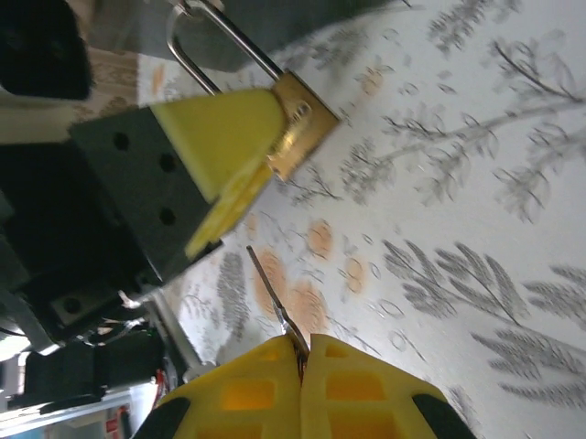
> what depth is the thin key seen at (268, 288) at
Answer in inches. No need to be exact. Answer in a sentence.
From where the picture was taken, the thin key seen at (268, 288) is about 8 inches away.
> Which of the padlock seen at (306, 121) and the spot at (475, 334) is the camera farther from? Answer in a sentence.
Of the padlock seen at (306, 121) and the spot at (475, 334), the one with the larger depth is the padlock seen at (306, 121).
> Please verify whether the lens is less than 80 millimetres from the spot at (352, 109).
No
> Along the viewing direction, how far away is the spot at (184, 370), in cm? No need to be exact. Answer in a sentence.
The range from the camera to the spot at (184, 370) is 37 centimetres.
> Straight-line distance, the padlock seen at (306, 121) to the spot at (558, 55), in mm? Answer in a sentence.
A straight line from the padlock seen at (306, 121) to the spot at (558, 55) would be 70 millimetres long.
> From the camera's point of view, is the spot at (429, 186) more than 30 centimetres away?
No
